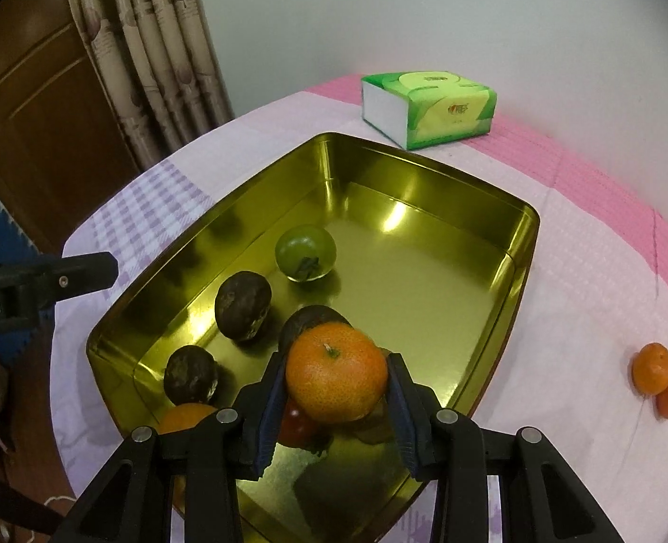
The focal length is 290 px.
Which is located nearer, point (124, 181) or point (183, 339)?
point (183, 339)

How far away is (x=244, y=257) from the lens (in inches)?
8.02

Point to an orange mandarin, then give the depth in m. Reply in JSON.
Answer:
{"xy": [336, 378], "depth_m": 0.094}

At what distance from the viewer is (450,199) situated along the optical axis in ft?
0.621

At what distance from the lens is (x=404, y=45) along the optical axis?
0.377 metres

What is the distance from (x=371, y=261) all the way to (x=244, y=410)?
0.438 ft

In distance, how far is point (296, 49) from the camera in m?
0.544

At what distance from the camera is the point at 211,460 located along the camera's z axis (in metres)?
0.055

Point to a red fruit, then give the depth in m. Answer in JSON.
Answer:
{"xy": [296, 425], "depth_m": 0.112}

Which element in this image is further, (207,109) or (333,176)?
(207,109)

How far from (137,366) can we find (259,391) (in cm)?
13.1

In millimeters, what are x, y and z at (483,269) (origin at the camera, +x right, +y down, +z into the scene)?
(100, -2, 179)

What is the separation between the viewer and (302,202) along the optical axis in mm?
232

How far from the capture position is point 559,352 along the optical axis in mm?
139

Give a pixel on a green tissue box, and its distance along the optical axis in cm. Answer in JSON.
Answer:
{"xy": [429, 107], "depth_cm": 24.2}

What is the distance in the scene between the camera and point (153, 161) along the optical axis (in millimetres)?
863

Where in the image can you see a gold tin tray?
(521,257)

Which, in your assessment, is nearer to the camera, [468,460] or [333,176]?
[468,460]

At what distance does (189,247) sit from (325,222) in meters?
0.100

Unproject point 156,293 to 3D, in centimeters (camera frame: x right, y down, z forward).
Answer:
(-11.0, 1.3, 15.8)

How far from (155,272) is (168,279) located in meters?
0.011

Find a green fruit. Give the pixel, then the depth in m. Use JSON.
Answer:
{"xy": [305, 252], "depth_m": 0.166}
